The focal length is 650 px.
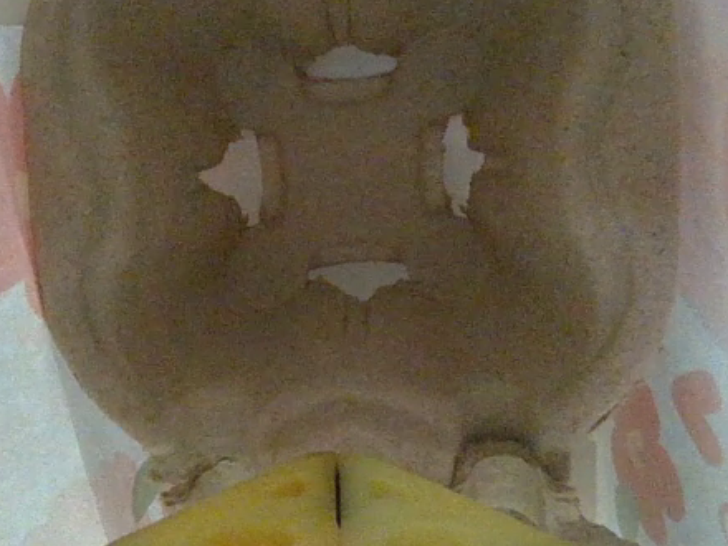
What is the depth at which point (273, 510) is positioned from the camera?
0.245 ft

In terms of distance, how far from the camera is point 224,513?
74 millimetres

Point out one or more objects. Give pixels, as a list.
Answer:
- brown pulp cup carrier (351, 176)

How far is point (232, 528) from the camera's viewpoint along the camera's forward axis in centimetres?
7.2

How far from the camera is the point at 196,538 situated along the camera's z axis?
0.227ft

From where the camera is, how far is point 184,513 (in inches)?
2.87

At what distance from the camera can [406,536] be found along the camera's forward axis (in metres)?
0.072

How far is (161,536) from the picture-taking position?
0.223 feet
